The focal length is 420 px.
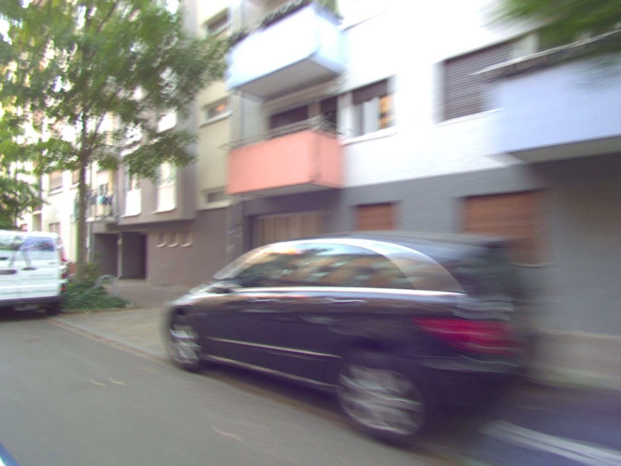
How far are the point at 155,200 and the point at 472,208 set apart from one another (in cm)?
1144

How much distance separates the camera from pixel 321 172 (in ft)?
30.6

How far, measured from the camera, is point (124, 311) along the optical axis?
1041 centimetres

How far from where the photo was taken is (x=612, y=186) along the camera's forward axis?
633 cm

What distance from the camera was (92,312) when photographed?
33.6 ft

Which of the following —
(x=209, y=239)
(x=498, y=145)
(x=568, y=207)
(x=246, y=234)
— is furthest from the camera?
(x=209, y=239)

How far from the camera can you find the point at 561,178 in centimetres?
678

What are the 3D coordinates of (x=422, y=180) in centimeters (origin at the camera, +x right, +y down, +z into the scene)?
(229, -104, 854)

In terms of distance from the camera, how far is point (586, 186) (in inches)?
259

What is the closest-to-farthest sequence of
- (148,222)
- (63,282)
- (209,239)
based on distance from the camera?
(63,282), (209,239), (148,222)

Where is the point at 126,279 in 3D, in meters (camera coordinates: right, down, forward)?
(-8.08, 1.98, 18.79)

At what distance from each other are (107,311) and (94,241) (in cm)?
1188

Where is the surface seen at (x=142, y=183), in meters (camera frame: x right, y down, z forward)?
(-6.25, -1.77, 15.94)

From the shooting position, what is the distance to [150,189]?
1555cm

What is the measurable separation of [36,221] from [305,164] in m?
25.9

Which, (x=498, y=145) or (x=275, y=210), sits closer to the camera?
(x=498, y=145)

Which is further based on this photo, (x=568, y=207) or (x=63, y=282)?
(x=63, y=282)

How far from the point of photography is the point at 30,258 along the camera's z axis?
9094 millimetres

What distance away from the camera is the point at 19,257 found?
8.92 meters

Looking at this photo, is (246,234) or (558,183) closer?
(558,183)

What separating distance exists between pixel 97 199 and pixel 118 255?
2.46 m

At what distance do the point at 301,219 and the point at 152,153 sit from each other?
504 centimetres

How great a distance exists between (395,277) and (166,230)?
1363 cm
